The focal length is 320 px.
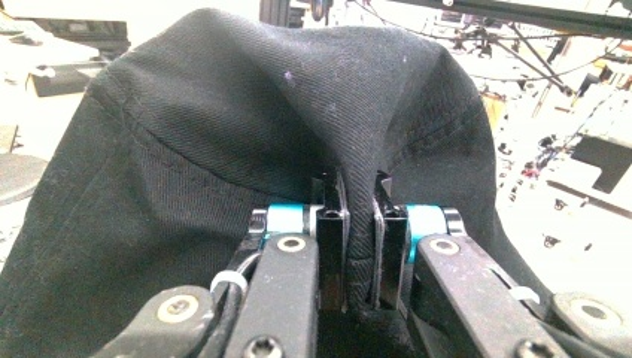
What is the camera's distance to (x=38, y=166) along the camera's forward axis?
0.923 m

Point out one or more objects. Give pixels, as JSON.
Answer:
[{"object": "hat", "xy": [224, 112]}]

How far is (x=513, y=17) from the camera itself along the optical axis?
714mm

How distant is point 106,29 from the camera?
86.30 inches

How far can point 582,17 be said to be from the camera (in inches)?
25.26

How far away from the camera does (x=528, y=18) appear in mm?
699

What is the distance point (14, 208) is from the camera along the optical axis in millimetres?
803

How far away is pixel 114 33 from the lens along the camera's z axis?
2.245 metres

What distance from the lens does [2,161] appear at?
914 millimetres
